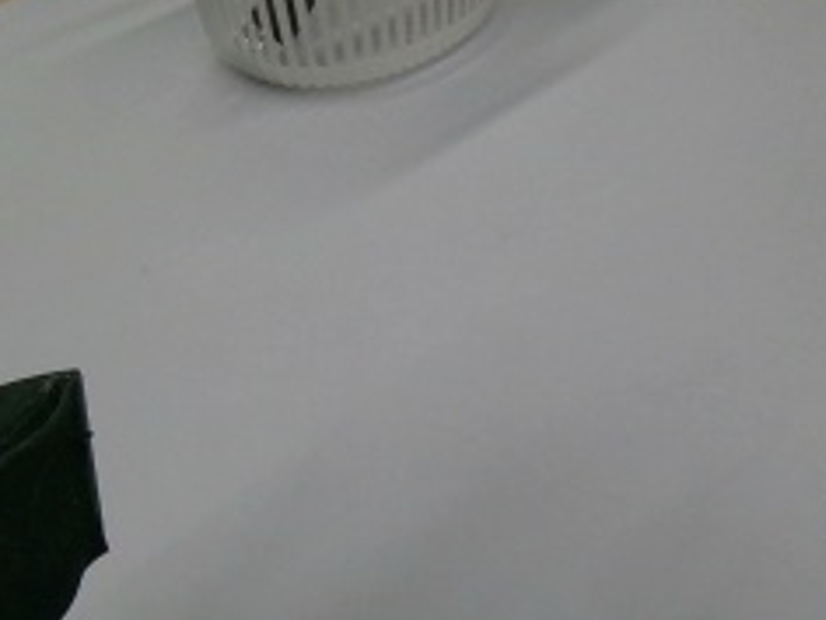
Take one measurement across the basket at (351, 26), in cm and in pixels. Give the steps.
Actual size ≈ 10.4 cm
Edge pixels: (208, 33), (474, 33)
Size in pixels = 474 - 208 = 266 px
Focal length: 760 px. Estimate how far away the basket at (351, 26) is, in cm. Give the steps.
Distance = focal length * actual size / size in pixels = 760 * 10.4 / 266 = 29.7 cm
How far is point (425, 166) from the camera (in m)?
0.259
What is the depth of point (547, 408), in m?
0.191
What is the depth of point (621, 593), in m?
0.159
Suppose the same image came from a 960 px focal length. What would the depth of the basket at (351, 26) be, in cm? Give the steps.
Distance = focal length * actual size / size in pixels = 960 * 10.4 / 266 = 37.5 cm
